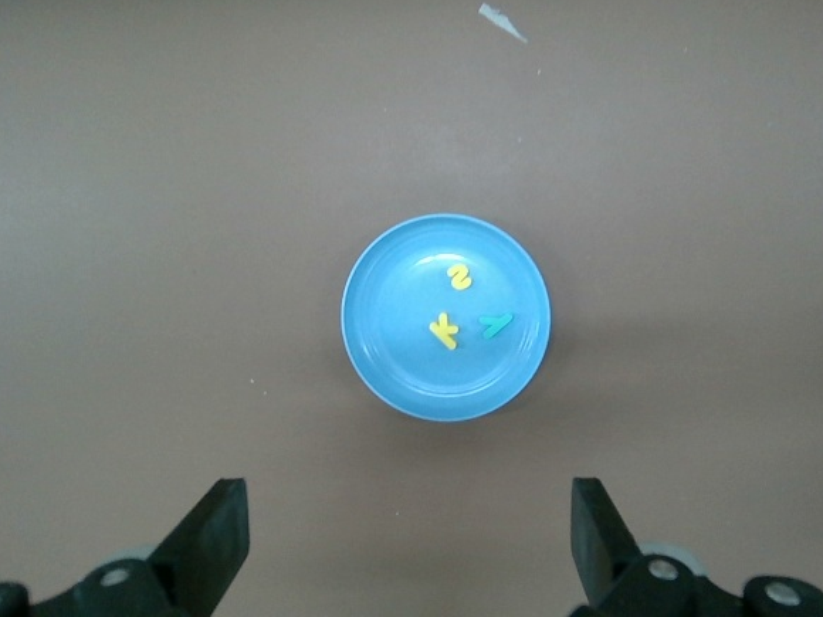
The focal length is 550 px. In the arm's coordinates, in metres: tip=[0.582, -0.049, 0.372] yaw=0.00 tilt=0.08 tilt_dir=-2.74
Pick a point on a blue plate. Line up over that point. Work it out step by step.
Blue plate: pixel (446, 312)
Spot straight below the gripper: (464, 300)
Offset right in the image ≈ -0.018 m
Offset up in the image ≈ -0.011 m
Image right, in the arm's axes = (cos(yaw), sin(yaw)) = (cos(0.00), sin(0.00)) = (1.000, 0.000)
Image up, in the arm's axes = (-sin(yaw), cos(yaw)) = (0.000, 1.000)
Move = offset right × image right + offset up × image up = -0.018 × (1.000, 0.000) + (-0.011) × (0.000, 1.000) = (-0.018, -0.011) m
Goal = tip + move = (0.582, -0.049) + (-0.018, -0.011) = (0.564, -0.060) m
Distance to move = √((-0.018)² + (-0.011)²) = 0.021 m
Lined up before the move (within 0.02 m)? 0.021 ≥ 0.02, so no
